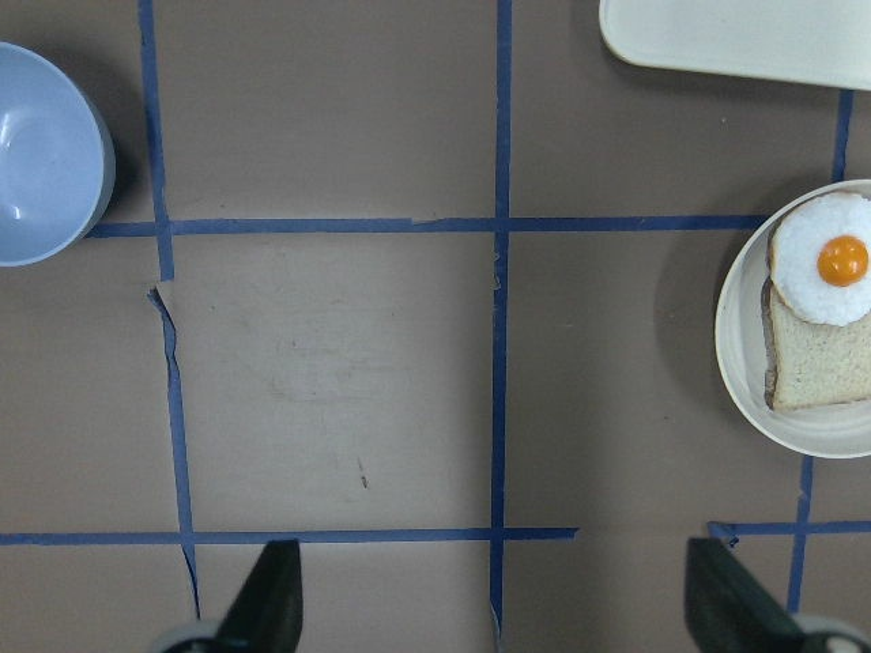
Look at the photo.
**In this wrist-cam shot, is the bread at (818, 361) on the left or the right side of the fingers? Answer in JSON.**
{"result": "right"}

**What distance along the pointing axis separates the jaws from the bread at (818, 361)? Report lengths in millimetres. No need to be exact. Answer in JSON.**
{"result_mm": 296}

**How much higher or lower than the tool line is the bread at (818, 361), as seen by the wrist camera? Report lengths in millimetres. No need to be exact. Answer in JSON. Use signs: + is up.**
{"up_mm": 1}

